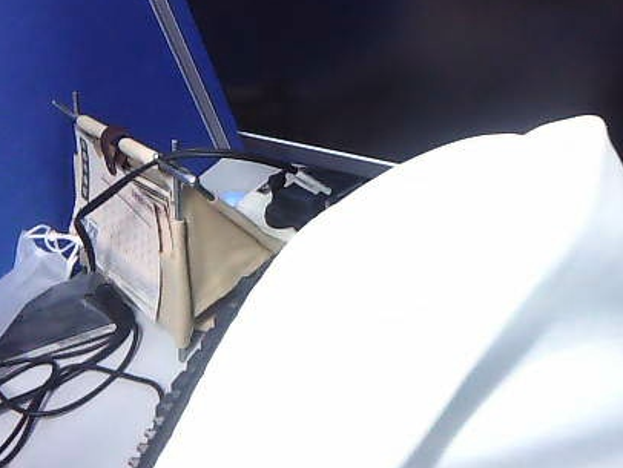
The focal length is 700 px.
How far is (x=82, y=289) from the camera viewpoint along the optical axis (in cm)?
62.3

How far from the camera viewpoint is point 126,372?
0.60 metres

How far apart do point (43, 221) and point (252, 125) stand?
0.25 metres

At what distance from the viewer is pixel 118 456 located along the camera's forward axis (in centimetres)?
53.3

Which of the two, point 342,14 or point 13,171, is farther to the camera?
point 13,171

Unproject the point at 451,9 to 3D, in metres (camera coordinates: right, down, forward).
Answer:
(0.072, -0.116, 0.354)

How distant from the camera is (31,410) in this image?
0.59 metres

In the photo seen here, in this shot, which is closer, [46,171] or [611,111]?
[611,111]

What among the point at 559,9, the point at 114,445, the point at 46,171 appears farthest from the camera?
the point at 46,171

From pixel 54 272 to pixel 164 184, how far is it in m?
0.15

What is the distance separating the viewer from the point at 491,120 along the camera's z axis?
384 millimetres

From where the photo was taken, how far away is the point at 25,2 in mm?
613

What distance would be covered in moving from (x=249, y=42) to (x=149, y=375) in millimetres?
284

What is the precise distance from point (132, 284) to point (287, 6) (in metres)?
0.31

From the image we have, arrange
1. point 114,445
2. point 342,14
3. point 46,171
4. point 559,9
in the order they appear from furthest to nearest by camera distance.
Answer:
point 46,171, point 114,445, point 342,14, point 559,9

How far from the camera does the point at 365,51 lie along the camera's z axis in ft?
1.35

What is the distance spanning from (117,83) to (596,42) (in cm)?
49.8

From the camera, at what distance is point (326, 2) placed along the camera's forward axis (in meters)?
0.41

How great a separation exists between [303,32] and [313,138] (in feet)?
0.28

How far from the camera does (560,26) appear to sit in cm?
32.0

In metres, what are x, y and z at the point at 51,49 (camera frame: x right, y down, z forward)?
(-0.226, -0.161, 0.639)

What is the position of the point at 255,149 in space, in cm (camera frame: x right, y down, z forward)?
(-4.4, -6.7, 55.8)

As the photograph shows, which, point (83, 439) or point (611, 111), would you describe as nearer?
point (611, 111)
